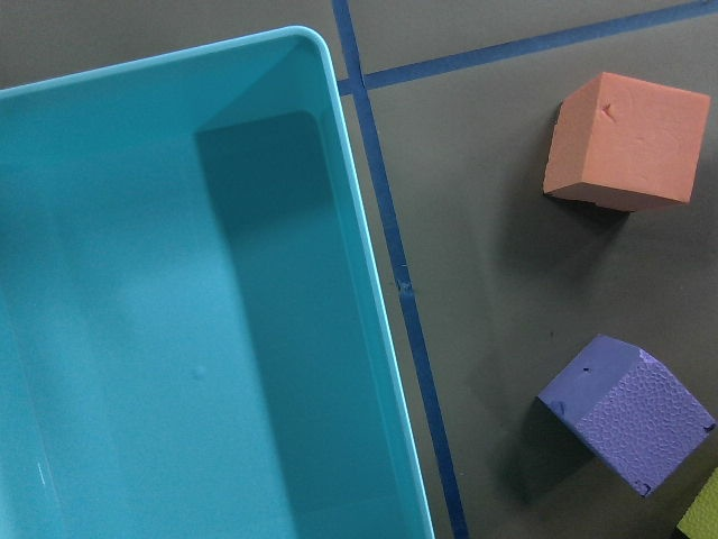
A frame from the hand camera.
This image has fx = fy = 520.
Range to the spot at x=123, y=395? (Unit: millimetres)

336 millimeters

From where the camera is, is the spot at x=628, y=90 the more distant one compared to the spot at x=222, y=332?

no

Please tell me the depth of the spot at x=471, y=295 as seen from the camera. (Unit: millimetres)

342 millimeters

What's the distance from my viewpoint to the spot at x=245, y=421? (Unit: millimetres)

339 millimeters

